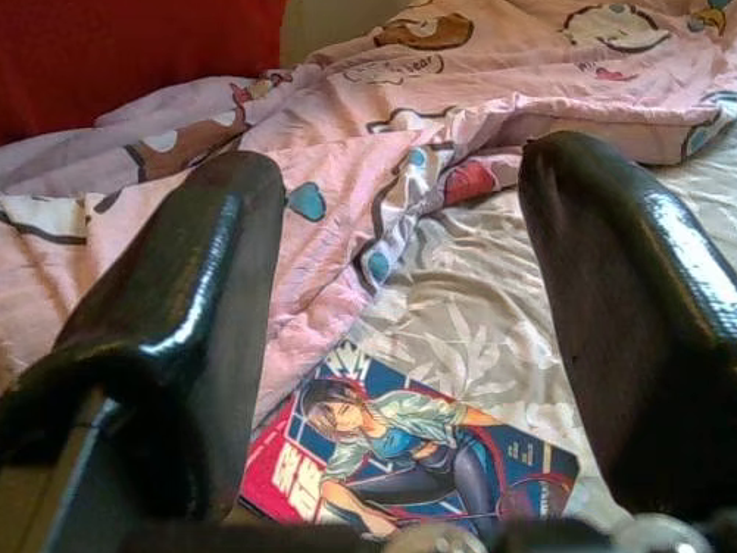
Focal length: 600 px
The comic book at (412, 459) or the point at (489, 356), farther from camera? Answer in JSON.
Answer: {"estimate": "point at (489, 356)"}
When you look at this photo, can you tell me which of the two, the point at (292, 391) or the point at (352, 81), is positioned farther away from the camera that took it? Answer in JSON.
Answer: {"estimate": "point at (352, 81)"}
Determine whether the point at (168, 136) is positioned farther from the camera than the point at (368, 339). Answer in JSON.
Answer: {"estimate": true}
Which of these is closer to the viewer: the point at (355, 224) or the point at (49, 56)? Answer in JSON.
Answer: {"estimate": "point at (355, 224)"}
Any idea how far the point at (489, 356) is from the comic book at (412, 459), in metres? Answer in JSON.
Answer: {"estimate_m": 0.119}
